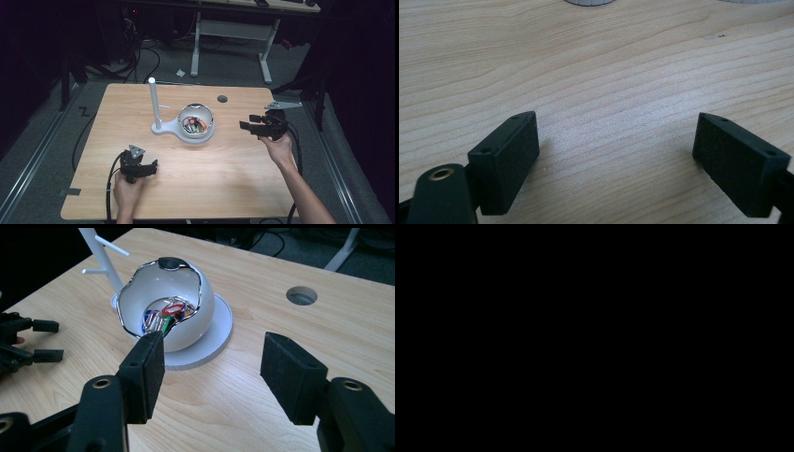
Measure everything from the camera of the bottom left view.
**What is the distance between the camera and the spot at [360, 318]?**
30.4cm, roughly.

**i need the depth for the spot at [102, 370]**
Roughly 32.5cm from the viewpoint.

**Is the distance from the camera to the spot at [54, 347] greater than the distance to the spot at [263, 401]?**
yes

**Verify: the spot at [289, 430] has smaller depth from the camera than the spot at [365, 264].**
yes

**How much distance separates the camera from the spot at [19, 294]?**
Looks like 71.0cm.

